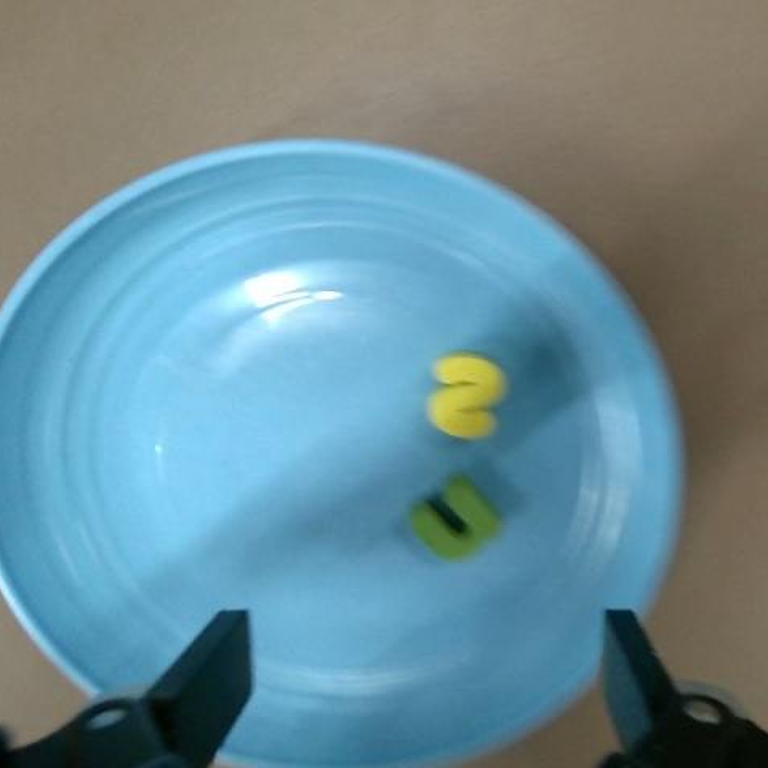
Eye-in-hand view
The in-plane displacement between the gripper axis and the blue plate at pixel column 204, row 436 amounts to 0.07m to the left and 0.05m up.
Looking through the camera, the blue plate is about 0.19m away.
